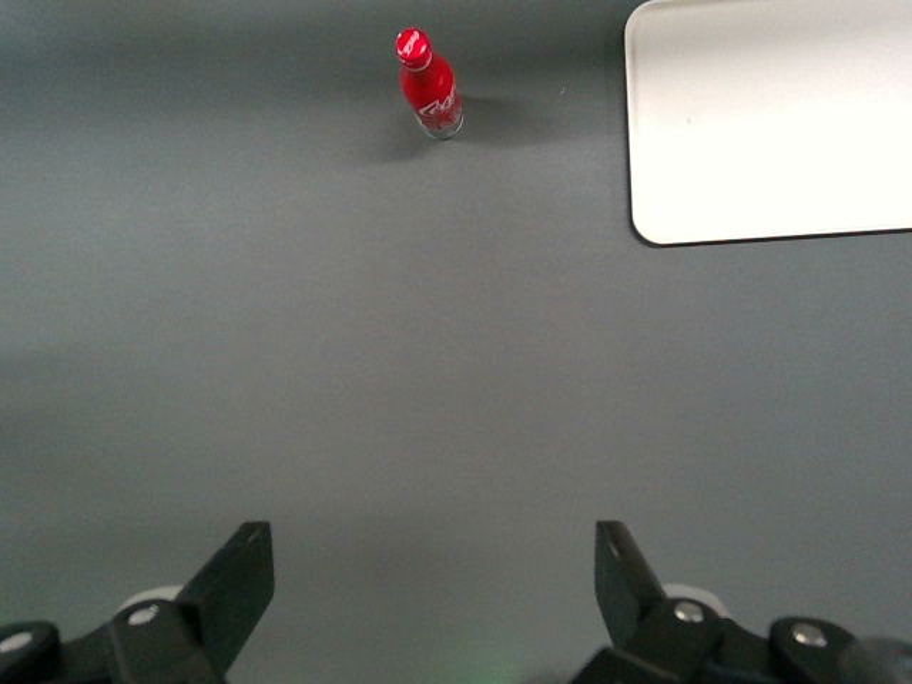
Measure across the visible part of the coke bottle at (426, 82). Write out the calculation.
True size ≈ 5.1 cm
Opposite edges: (403, 93), (452, 72)
Size in the image = √((452 − 403)² + (93 − 72)²) = 53 px
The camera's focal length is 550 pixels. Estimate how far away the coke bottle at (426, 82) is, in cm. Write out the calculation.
Distance = focal length × true size / size in the image = 550 × 5.1 / 53 = 52.9 cm
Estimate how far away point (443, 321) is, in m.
0.646
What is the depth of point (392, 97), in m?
0.633
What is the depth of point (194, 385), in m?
0.677
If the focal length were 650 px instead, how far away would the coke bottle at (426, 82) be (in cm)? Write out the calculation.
Distance = focal length × true size / size in the image = 650 × 5.1 / 53 = 62.5 cm
